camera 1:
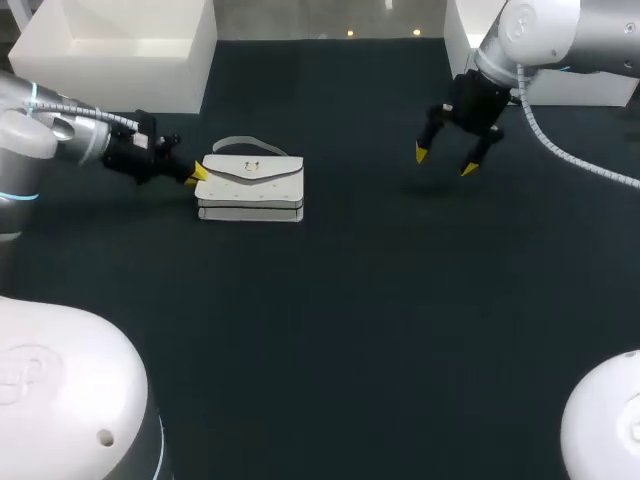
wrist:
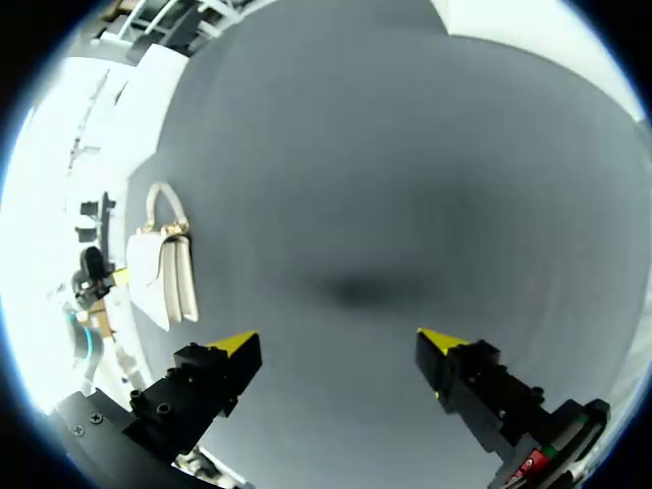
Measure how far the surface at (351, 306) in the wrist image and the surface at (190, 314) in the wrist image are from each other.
25.0 centimetres
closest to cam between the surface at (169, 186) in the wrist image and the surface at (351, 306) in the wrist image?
The surface at (351, 306) in the wrist image
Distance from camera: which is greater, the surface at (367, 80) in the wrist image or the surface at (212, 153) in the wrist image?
The surface at (212, 153) in the wrist image
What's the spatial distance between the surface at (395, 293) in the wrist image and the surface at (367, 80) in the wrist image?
19.7 centimetres
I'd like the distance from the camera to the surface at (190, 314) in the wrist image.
26.1 centimetres
